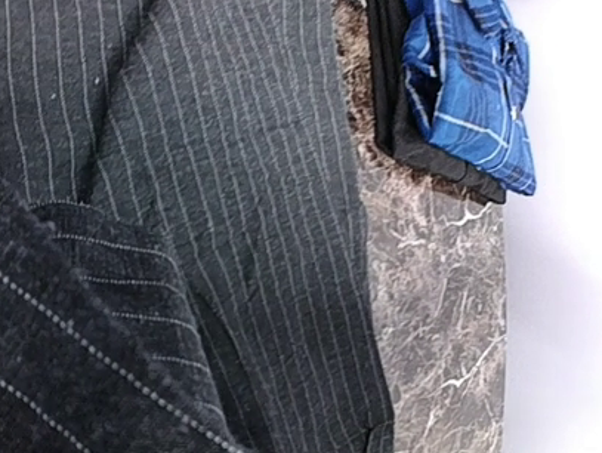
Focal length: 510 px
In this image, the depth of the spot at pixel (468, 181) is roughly 485 mm.
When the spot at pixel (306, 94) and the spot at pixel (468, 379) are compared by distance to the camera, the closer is the spot at pixel (306, 94).
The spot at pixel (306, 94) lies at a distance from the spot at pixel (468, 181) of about 240 mm.
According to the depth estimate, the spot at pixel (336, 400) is 313 mm from the camera.
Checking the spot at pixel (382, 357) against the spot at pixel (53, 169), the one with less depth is the spot at pixel (53, 169).
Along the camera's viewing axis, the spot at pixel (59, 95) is 194 mm out.
